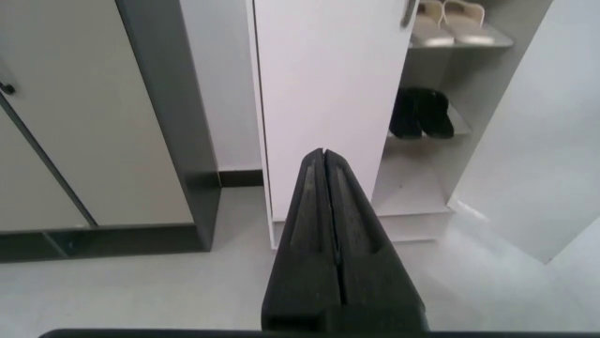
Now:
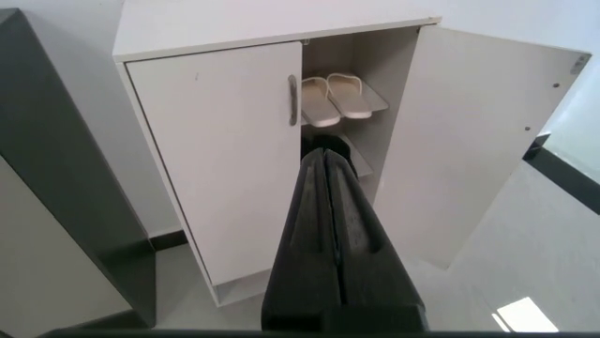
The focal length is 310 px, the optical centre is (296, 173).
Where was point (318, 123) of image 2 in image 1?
[429, 42]
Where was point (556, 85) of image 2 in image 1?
out of view
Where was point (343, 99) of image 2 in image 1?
[459, 27]
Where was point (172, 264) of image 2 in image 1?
[234, 202]
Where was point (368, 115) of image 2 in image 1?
[490, 41]
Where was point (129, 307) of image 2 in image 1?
[193, 222]
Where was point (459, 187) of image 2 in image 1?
[596, 148]
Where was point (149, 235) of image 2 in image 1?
[219, 168]
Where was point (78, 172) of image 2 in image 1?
[174, 66]
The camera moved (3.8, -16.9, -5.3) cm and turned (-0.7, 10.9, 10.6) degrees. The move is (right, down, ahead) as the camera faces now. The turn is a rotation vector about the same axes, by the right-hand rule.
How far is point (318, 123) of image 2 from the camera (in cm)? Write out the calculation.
Same point in image 1: (429, 42)
Lens distortion: small
Without the rotation = (429, 42) rotated by (0.7, -10.9, -10.6) degrees = (340, 29)
Disparity in y = 29 - 123 = -94 px
Pixels from centre = 29 - 173 = -144 px
Depth = (focal length * move down - pixels from centre * move ahead) / disparity = (310 * (-16.9) - (-144) * (-5.3)) / (-94) = (-5239 - 763.2) / (-94) = -6002.2 / (-94) = 63.9 cm
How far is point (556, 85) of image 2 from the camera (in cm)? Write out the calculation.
Same point in image 1: out of view, so can't triangulate
Depth ≈ 47.8 cm
